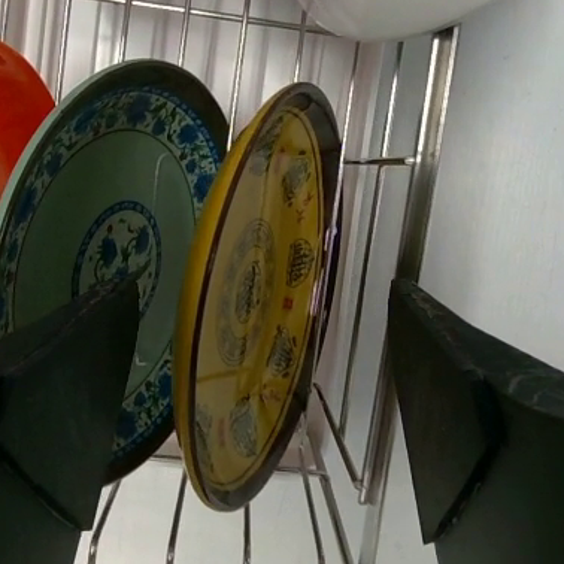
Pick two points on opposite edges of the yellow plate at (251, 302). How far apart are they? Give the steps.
Actual span ≈ 13.7 cm
Opposite edges: (211, 506), (301, 84)
Span in the image = √((301 − 211)² + (506 − 84)²) = 431 px
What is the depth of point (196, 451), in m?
0.155
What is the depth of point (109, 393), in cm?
12.6
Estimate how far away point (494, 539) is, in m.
0.074
